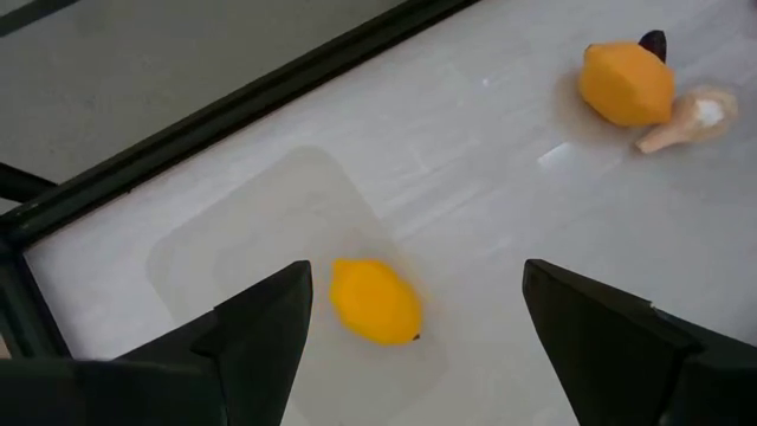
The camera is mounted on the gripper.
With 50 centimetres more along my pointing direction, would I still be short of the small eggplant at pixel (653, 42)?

nope

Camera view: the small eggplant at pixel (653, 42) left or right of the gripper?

Going by the photo, right.

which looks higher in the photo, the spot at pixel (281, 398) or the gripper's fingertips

The gripper's fingertips are higher in the photo.

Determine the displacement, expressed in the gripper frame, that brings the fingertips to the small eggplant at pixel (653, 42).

Move 21.1 centimetres to the right, 8.4 centimetres up and 24.5 centimetres forward.

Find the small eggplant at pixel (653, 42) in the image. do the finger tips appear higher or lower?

In the image, the finger tips appear lower than the small eggplant at pixel (653, 42).

